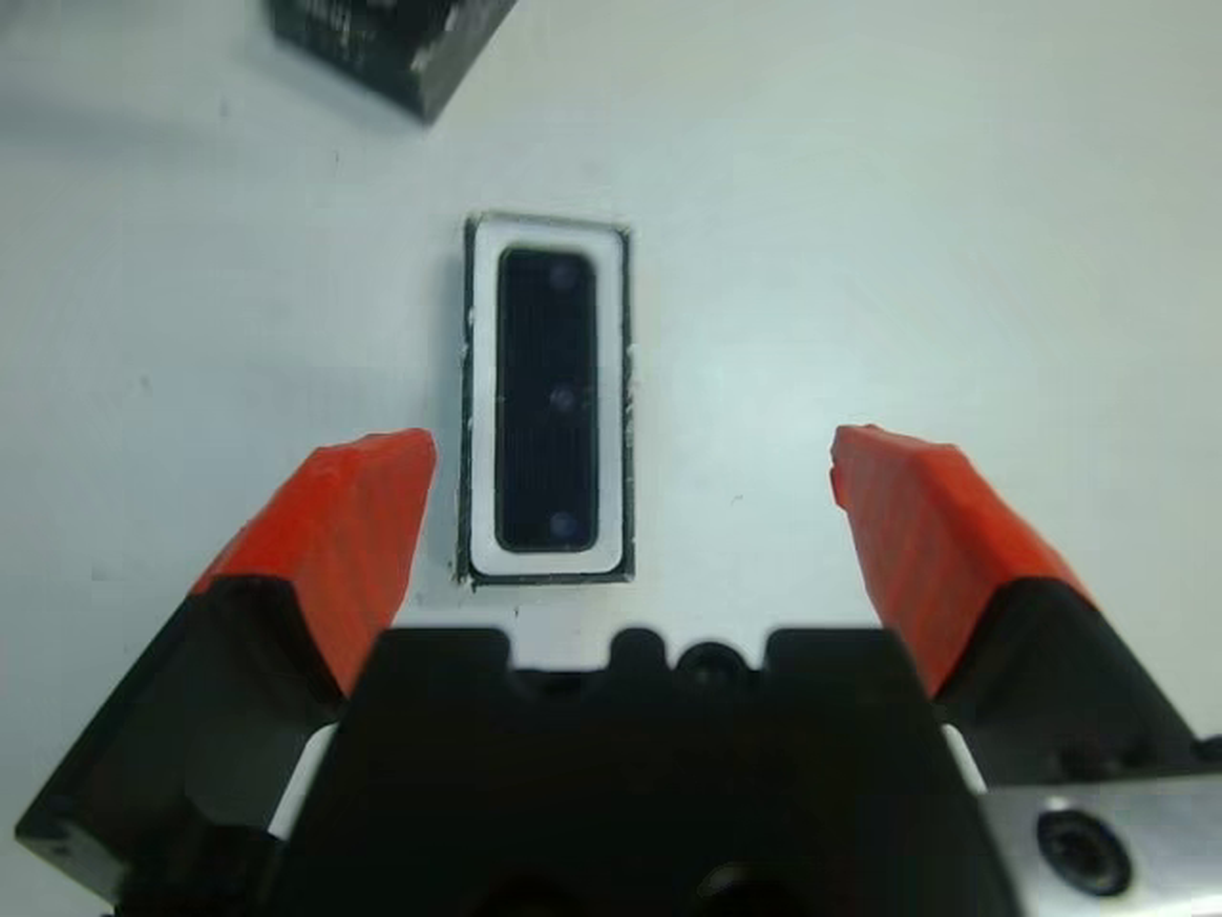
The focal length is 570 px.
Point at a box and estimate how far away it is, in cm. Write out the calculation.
Position in the image: (480, 384)
Opposite edges: (547, 218), (547, 583)
Apparent span = 583 - 218 = 365 px
True span ~ 10.7 cm
Depth = focal length * true span / apparent span = 570 * 10.7 / 365 = 16.7 cm
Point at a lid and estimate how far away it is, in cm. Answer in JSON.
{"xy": [384, 39], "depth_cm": 15.9}
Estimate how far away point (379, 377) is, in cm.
17.4
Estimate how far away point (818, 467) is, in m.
0.204
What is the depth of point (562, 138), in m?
0.195
